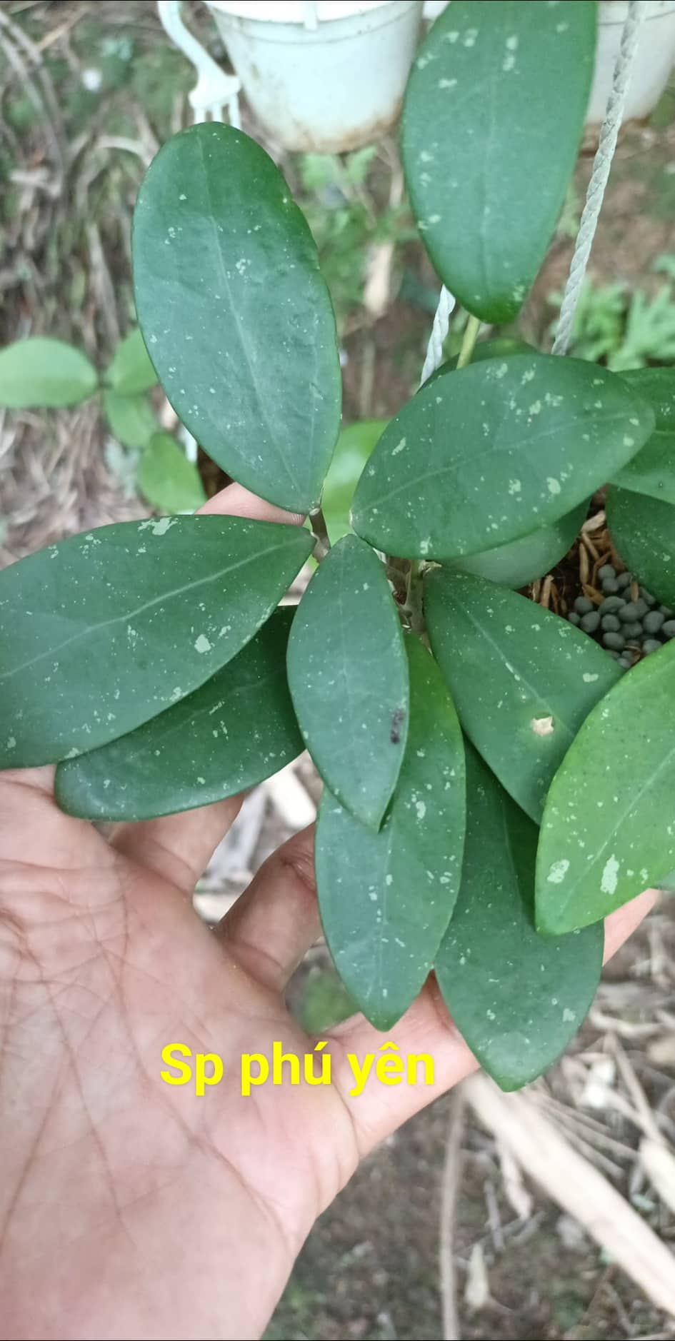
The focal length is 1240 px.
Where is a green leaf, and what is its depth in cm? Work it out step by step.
Pixel: (398, 861)
Endpoints: (366, 1017), (431, 658)
Apparent size = √((431 − 366)² + (1017 − 658)²) = 365 px
True size ≈ 7.0 cm
Distance from the camera = focal length × true size ÷ apparent size = 1240 × 7.0 ÷ 365 = 23.8 cm
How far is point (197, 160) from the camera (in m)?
0.23
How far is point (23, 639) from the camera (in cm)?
24.6
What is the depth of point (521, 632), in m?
0.25
